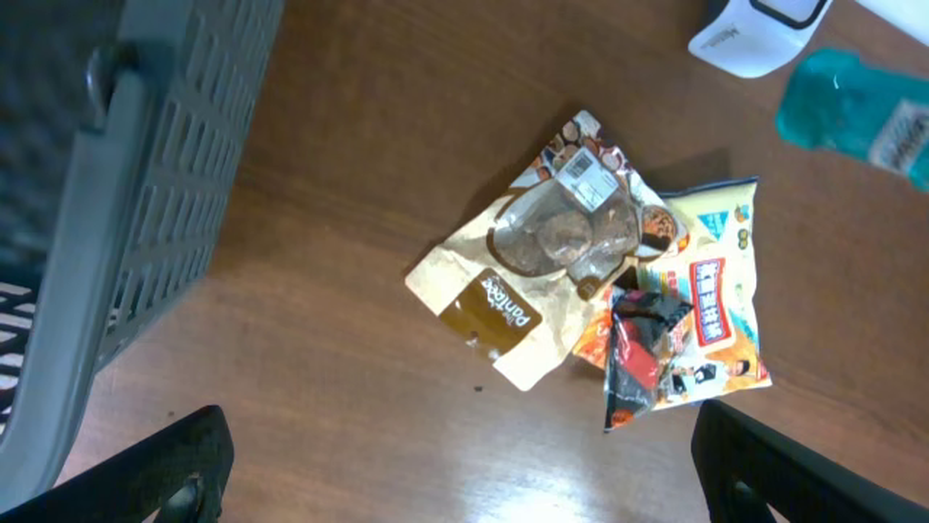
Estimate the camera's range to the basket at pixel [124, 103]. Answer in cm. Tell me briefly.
14 centimeters.

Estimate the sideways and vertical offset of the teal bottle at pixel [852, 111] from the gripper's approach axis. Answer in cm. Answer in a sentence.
In the gripper's own frame, pointing the fingers straight at the teal bottle at pixel [852, 111] calls for a shift of 25 centimeters right and 3 centimeters up.

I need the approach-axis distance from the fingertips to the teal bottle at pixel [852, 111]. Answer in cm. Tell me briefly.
Approximately 25 centimeters.

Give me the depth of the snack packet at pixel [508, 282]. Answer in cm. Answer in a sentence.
Its depth is about 42 centimeters.

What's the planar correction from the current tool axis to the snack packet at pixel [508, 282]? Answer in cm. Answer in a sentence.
It's 4 centimeters right and 13 centimeters down in the gripper's frame.

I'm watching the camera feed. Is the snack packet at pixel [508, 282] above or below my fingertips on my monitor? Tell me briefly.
In the photo, the snack packet at pixel [508, 282] is above the fingertips.

